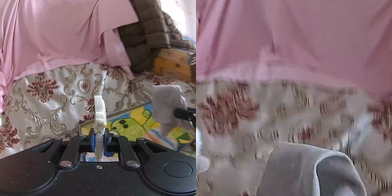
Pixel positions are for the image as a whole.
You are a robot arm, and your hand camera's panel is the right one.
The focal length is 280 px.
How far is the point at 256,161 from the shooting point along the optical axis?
0.476 metres

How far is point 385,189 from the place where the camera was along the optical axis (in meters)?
0.421

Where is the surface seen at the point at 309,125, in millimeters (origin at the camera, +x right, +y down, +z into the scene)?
(30, 53, 540)

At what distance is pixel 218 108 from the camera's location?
2.003 ft

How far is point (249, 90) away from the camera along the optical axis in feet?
2.136

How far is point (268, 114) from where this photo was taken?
581 mm

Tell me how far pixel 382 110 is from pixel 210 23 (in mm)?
677

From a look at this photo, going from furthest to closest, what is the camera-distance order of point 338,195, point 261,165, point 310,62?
point 310,62 → point 261,165 → point 338,195

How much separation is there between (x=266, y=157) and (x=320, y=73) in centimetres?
30.2

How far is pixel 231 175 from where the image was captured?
450mm

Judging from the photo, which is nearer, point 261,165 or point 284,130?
point 261,165

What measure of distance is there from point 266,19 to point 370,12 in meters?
0.333

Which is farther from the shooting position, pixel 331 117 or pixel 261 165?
pixel 331 117

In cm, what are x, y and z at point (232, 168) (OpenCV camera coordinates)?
(-10.7, 11.7, 46.6)

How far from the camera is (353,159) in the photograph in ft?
1.526

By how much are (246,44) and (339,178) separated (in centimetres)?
83.7

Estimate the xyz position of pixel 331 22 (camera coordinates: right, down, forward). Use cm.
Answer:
(11.7, -25.1, 89.2)

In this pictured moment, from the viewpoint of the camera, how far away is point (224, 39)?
3.091ft

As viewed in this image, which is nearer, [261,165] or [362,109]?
[261,165]

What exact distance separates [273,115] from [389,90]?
0.398m

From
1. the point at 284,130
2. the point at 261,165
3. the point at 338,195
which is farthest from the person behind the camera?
the point at 284,130

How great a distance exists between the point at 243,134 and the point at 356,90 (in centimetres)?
27.8

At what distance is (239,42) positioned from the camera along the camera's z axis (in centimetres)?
93.2
